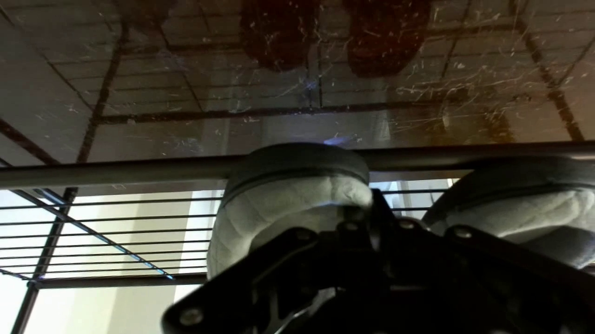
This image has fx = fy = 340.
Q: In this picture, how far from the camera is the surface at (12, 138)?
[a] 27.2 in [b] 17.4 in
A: [b]
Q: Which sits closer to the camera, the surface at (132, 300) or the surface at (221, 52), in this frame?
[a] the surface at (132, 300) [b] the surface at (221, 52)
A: [b]
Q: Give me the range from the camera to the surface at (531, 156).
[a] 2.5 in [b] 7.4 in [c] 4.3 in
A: [b]
